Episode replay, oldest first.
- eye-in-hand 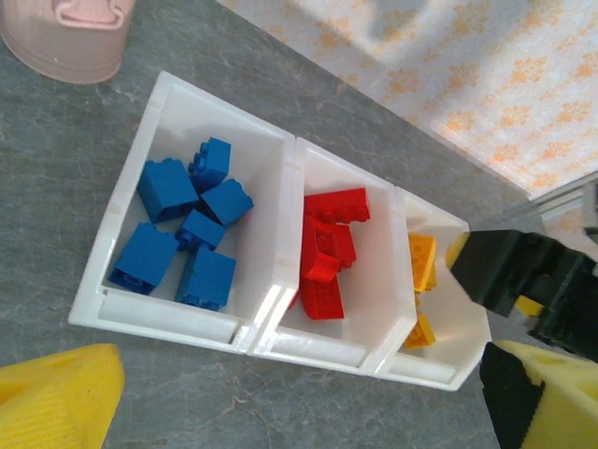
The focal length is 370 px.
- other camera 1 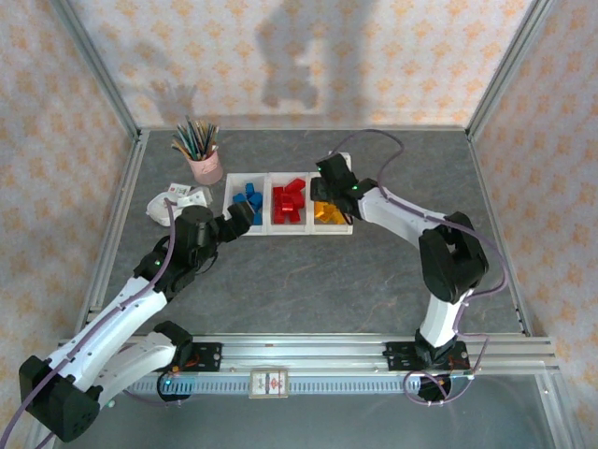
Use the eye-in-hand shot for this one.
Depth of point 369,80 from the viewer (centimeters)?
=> 59.0 cm
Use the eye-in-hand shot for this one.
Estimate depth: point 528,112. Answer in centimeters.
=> 64.0 cm
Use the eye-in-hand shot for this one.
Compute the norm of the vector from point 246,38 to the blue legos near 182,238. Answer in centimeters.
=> 31.7 cm
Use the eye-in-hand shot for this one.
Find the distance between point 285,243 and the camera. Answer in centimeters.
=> 26.9 cm
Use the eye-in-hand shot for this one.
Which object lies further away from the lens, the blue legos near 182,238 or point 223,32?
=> Point 223,32
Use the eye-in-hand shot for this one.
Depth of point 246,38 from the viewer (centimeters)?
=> 47.5 cm
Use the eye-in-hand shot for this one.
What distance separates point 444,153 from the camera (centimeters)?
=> 65.3 cm
